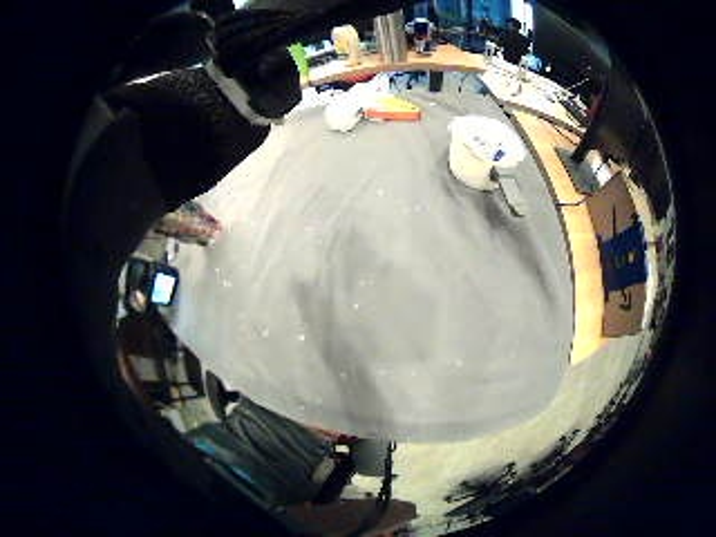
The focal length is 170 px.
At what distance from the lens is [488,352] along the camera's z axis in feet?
0.62

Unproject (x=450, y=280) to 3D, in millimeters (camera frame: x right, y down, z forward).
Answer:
(131, 53, 233)

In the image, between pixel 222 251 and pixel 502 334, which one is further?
pixel 222 251

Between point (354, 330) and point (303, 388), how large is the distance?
13.1 centimetres

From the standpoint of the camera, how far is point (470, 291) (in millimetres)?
223

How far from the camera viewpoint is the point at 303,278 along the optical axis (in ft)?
0.87

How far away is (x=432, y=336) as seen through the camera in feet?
0.70

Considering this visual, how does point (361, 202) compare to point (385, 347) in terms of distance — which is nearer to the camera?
point (385, 347)

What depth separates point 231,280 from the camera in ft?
0.92

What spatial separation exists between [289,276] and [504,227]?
37.4 cm

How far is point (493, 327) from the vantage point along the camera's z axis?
0.655 feet

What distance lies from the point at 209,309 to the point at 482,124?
641 mm

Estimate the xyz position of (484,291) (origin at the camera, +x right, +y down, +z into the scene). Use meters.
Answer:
(0.184, 0.071, 0.219)

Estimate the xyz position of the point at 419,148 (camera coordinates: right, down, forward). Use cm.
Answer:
(11.9, -19.7, 31.5)

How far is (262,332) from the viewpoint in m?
0.24

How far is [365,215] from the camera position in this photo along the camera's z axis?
0.28m

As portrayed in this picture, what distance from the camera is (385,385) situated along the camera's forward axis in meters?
0.20

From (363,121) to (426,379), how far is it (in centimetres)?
53.1

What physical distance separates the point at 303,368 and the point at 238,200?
37.9 centimetres

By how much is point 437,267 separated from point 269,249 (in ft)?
0.93
